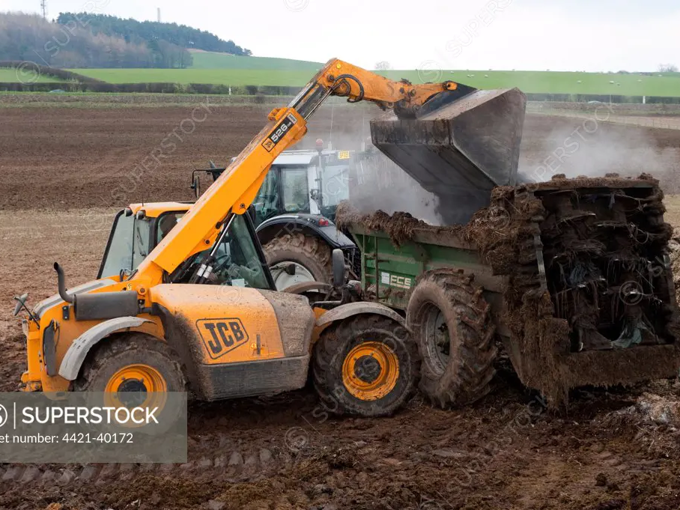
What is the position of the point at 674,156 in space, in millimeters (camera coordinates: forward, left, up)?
(63449, -12175, 3600)

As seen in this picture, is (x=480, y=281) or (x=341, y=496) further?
(x=480, y=281)

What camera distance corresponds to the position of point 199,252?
46.5 feet

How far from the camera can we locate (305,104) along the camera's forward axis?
50.5 feet

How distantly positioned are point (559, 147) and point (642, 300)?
541 centimetres

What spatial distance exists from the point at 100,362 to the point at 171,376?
576mm

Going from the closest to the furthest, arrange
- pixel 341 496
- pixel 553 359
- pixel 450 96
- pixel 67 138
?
pixel 341 496
pixel 553 359
pixel 450 96
pixel 67 138

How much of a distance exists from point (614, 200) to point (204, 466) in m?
4.31

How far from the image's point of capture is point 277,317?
1347cm

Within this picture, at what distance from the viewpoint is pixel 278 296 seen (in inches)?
551

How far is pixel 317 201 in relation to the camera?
22862mm

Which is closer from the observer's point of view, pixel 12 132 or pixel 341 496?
pixel 341 496

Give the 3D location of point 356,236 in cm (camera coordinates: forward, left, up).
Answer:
(1930, -18, 21)

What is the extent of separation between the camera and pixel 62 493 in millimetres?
10997

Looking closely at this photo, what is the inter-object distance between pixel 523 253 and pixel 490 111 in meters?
2.97

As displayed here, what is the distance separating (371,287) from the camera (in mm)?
18889

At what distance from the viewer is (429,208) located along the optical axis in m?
18.5

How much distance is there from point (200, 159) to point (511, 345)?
4697 cm

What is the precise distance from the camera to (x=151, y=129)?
7356 cm

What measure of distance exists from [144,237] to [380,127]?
4.03 metres

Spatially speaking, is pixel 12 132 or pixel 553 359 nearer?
pixel 553 359

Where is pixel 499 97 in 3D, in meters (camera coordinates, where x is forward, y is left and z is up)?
(16.08, -1.47, 1.45)

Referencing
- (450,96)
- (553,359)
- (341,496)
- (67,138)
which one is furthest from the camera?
(67,138)
